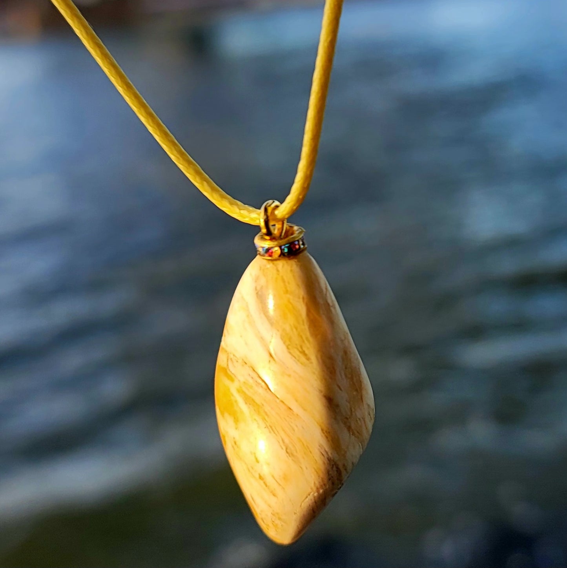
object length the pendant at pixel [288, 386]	4.0 cm
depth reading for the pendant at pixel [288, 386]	11.5 cm
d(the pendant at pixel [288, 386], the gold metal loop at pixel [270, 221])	1.9 cm
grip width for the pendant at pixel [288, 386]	1.8 cm
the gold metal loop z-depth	11.4 cm
